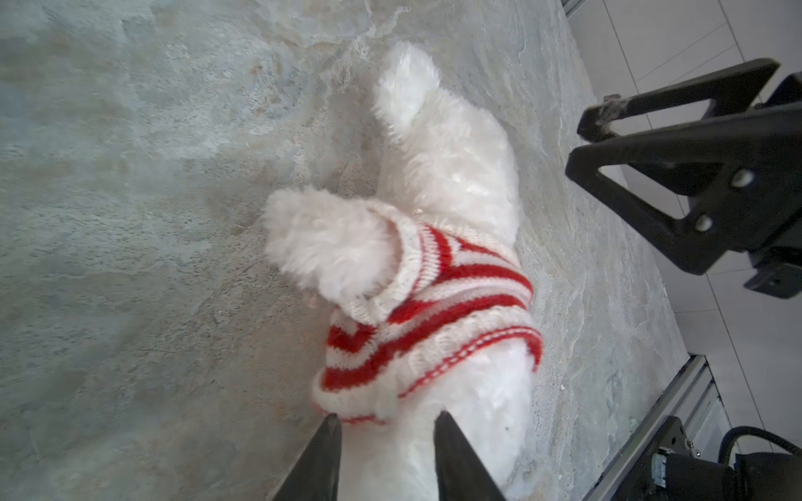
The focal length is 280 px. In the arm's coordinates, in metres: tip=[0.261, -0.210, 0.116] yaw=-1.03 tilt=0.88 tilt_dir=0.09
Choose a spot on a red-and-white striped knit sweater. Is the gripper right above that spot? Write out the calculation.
Red-and-white striped knit sweater: pixel (452, 305)
Going straight down, the gripper lands at: (304, 395)
Offset right in the image ≈ 0.034 m
Offset up in the image ≈ 0.041 m
Image right, in the arm's axes = (cos(yaw), sin(yaw)) = (cos(-1.03), sin(-1.03)) = (0.515, -0.857)
Image up, in the arm's axes = (-sin(yaw), cos(yaw)) = (0.857, 0.515)
Move = offset right · image right + offset up · image up = 0.034 · (0.515, -0.857) + 0.041 · (0.857, 0.515) = (0.053, -0.008) m
Goal = tip + move = (0.261, -0.210) + (0.053, -0.008) = (0.314, -0.218) m
Length of the move = √(0.053² + (-0.008)²) = 0.054 m
Lined up (within 0.02 m)? 0.054 ≥ 0.02, so no
